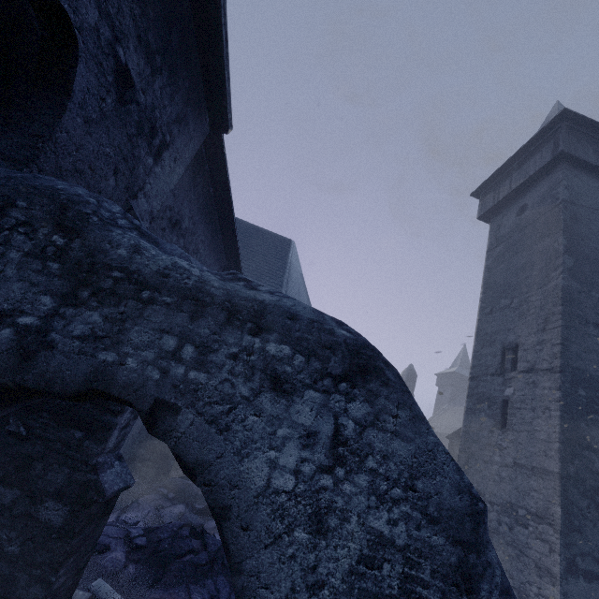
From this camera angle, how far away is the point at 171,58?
11.7 feet

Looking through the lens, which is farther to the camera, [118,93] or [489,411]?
[489,411]

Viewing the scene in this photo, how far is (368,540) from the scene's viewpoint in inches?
60.1

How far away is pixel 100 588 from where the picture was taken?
4.04 metres

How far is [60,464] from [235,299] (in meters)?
2.53

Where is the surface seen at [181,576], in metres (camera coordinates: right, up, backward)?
(-1.90, -4.44, -4.81)

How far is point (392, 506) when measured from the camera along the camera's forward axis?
1588 millimetres

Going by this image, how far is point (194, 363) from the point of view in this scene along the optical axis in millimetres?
1802

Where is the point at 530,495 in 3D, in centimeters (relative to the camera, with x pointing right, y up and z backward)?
(528, -449, -685)

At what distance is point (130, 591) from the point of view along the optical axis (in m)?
4.30

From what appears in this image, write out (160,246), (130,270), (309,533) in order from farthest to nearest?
(160,246), (130,270), (309,533)

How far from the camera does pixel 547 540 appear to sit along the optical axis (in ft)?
20.2

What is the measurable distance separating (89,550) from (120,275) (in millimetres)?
2982

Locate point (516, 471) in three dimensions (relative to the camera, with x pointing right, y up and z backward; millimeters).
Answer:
(5358, -4247, -7406)

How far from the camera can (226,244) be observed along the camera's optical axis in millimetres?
9352

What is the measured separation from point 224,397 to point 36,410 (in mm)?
2490

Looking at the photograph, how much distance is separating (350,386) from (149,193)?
3854 millimetres

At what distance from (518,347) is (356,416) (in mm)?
9341

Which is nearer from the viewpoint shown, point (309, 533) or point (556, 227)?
point (309, 533)

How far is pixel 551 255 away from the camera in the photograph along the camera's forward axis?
8.91 m

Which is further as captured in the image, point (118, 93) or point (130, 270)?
point (118, 93)

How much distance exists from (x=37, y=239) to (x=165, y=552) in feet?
18.0

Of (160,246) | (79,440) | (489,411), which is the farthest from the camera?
(489,411)
